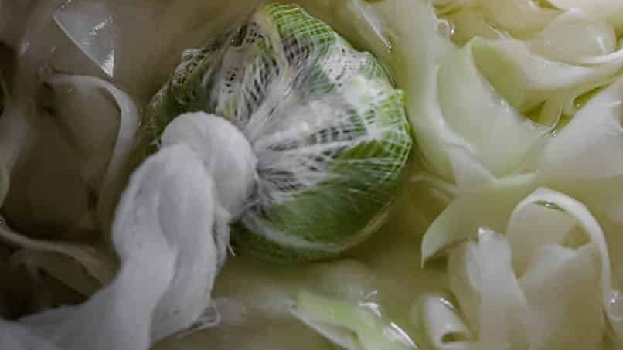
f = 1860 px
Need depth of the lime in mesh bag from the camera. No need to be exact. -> 17 inches
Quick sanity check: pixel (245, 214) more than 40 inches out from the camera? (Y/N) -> N
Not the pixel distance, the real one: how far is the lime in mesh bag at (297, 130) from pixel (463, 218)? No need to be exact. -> 2 inches
